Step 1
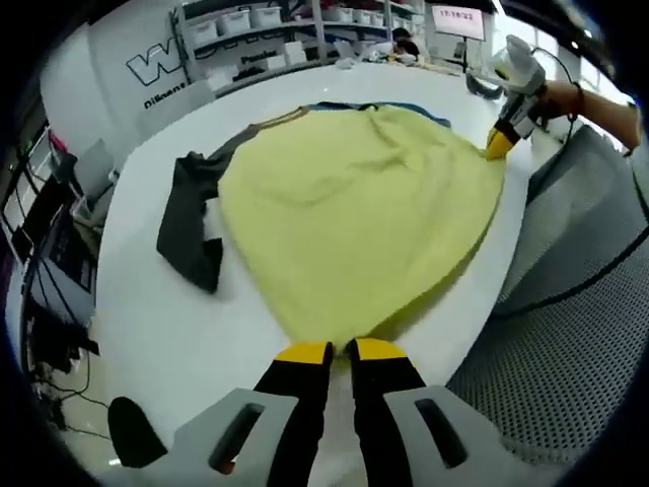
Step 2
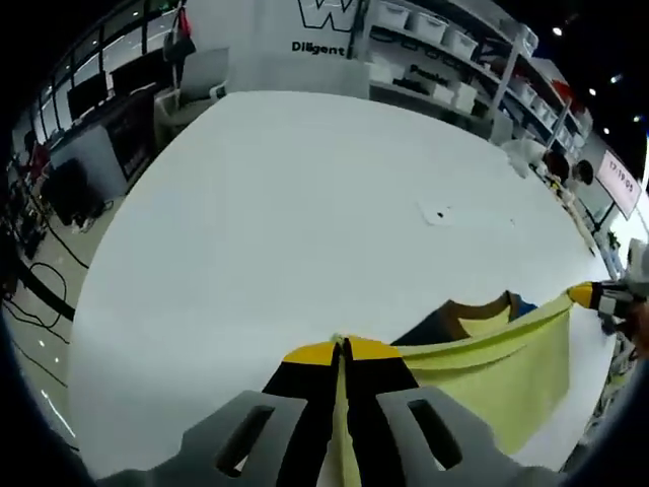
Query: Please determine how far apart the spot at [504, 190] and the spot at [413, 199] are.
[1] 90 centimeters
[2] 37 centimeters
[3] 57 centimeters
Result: 2
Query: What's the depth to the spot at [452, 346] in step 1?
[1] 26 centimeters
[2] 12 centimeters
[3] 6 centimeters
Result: 2
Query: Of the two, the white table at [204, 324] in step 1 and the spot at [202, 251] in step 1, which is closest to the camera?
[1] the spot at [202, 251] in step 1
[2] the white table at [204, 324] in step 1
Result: 2
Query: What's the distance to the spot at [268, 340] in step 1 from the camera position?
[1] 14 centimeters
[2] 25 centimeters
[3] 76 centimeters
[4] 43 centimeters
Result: 1
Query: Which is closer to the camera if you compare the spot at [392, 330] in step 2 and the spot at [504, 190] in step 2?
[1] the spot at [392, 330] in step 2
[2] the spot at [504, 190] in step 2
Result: 1
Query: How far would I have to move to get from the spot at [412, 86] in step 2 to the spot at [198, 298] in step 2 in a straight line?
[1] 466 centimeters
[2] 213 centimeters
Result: 2
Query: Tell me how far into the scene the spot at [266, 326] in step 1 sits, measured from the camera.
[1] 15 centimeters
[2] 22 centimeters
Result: 1
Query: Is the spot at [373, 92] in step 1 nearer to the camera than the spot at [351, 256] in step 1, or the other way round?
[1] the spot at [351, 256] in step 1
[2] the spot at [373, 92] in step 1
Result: 1
